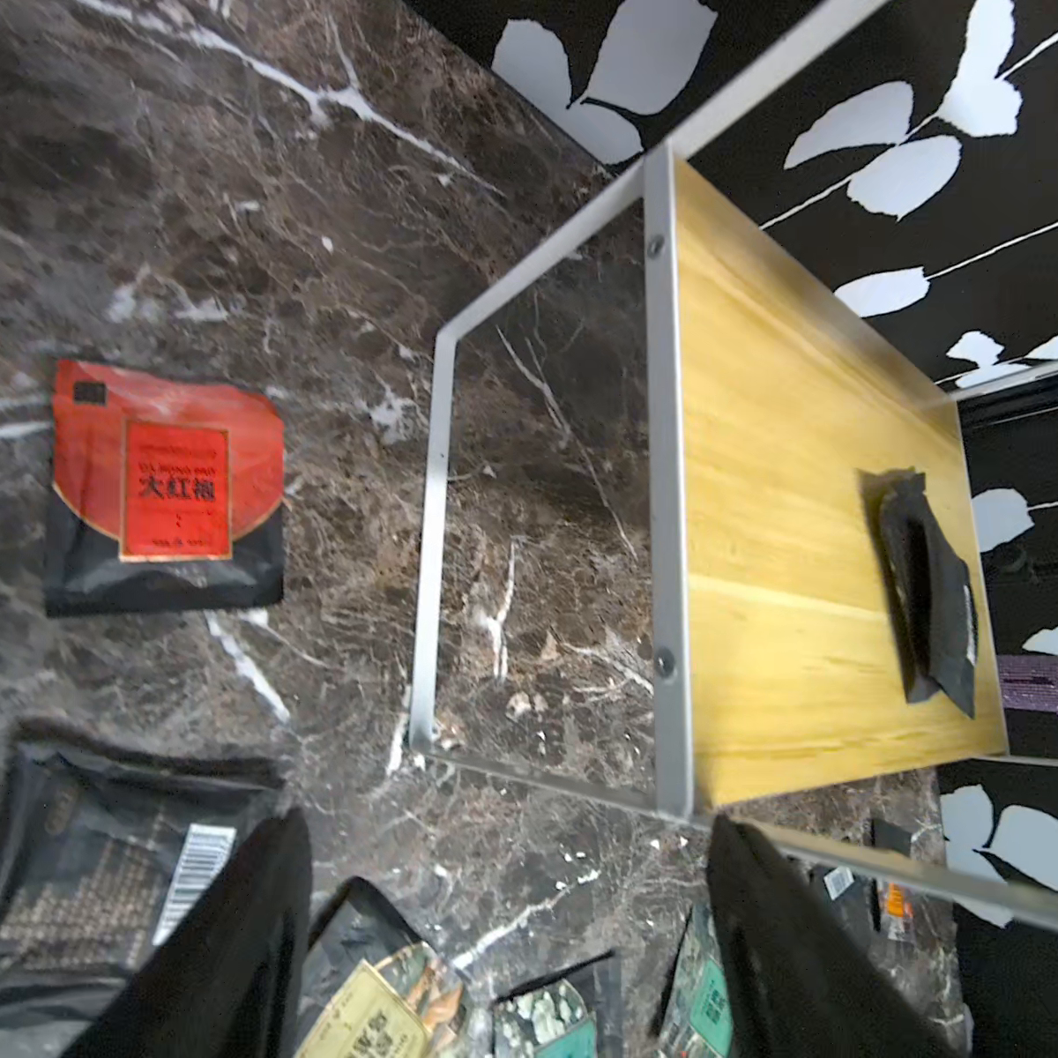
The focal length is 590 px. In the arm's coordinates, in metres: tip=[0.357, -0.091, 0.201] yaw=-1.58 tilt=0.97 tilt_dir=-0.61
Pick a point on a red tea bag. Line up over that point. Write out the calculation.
Red tea bag: pixel (165, 485)
Going straight down, the gripper lands at: (230, 760)
Offset right in the image ≈ -0.037 m
Offset up in the image ≈ 0.096 m
Image right, in the arm's axes = (cos(yaw), sin(yaw)) = (cos(-1.58), sin(-1.58)) = (-0.009, -1.000)
Image up, in the arm's axes = (-sin(yaw), cos(yaw)) = (1.000, -0.009)
Move = offset right × image right + offset up × image up = -0.037 × (-0.009, -1.000) + 0.096 × (1.000, -0.009) = (0.096, 0.036) m
Goal = tip + move = (0.357, -0.091) + (0.096, 0.036) = (0.453, -0.055) m
Distance to move = √(0.096² + 0.036²) = 0.103 m
Already lined up (within 0.02 m)? 0.103 ≥ 0.02, so no
